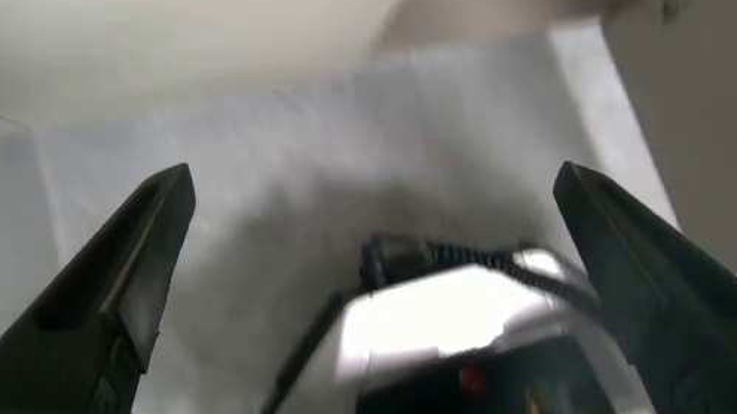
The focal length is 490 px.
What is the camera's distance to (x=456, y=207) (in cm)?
77.4

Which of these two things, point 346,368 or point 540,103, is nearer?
point 346,368

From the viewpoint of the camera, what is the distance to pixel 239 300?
0.696 m

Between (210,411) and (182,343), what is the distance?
111mm

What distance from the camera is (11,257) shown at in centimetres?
51.8

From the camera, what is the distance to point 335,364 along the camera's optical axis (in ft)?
1.665

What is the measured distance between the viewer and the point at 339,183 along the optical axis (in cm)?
72.6

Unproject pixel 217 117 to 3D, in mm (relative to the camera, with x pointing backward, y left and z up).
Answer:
(-678, 216, 128)

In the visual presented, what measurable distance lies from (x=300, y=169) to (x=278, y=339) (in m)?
0.253

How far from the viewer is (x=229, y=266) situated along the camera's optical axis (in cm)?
69.0

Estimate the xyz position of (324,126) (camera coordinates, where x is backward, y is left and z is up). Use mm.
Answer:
(-719, 66, 120)

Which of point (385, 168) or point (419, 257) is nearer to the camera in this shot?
point (419, 257)

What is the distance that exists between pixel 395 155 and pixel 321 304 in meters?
0.254

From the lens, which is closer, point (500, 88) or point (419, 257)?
point (419, 257)

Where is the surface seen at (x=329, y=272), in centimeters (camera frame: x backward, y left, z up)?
(-72.5, 6.0, -9.8)

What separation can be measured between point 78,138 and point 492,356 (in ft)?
1.958

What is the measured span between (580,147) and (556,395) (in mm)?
436

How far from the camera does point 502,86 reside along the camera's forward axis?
0.788 metres

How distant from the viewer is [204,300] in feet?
2.242

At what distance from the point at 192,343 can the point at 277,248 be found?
18.2 centimetres

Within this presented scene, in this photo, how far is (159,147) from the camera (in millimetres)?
660
